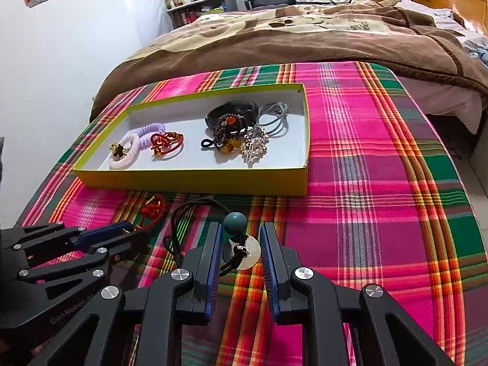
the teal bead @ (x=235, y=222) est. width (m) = 0.013
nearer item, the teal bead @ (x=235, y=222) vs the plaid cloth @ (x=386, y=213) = teal bead
